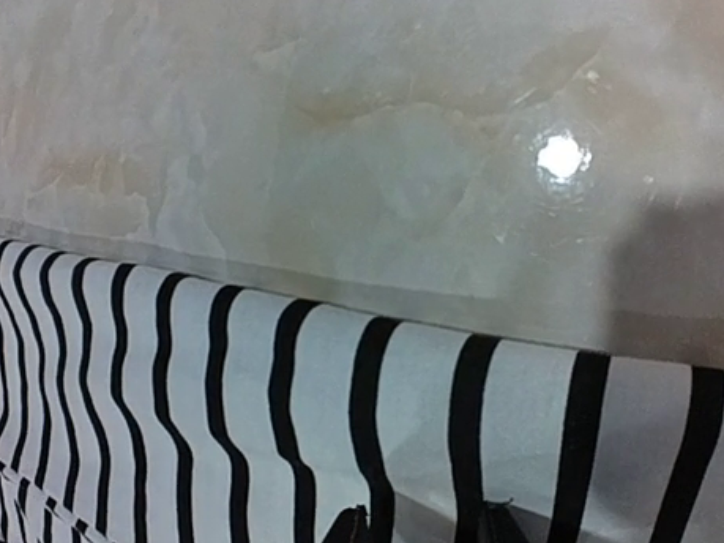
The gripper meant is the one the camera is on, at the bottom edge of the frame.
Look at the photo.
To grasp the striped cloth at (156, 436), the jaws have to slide left.
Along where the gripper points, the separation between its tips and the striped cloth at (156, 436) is 0.03 metres.
